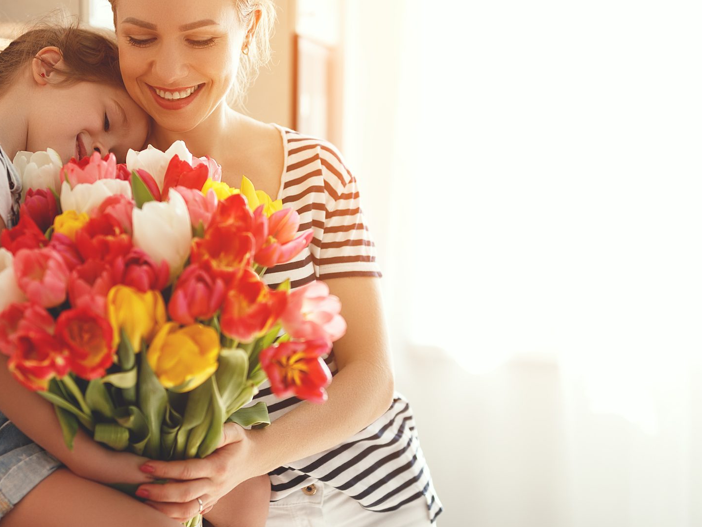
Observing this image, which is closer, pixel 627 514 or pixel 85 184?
pixel 85 184

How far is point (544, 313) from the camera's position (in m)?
2.83

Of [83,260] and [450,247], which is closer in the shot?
[83,260]

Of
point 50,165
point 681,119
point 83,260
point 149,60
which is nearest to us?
point 83,260

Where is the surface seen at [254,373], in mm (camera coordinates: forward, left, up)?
(918, 97, -111)

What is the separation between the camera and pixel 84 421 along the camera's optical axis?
35.5 inches

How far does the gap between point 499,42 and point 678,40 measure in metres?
0.50

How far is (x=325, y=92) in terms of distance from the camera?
279cm

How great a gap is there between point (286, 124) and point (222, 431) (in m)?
1.35

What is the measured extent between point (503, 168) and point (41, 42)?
5.78 feet

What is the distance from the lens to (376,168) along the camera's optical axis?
2.84 meters

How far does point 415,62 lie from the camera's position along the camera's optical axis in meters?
2.77

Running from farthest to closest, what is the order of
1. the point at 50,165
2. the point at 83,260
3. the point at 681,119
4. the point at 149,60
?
the point at 681,119, the point at 149,60, the point at 50,165, the point at 83,260

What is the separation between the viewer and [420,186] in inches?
110

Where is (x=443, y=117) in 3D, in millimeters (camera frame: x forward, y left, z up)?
(2794, -277, 441)

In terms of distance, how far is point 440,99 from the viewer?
2.79 meters

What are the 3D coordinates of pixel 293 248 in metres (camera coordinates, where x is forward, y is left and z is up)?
(0.91, 0.06, 0.01)

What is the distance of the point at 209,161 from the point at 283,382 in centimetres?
30

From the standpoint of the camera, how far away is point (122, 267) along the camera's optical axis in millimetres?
783

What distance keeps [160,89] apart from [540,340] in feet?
6.08

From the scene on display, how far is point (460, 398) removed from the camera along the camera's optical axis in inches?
113

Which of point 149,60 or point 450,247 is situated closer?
point 149,60

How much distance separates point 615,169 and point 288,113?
3.54ft
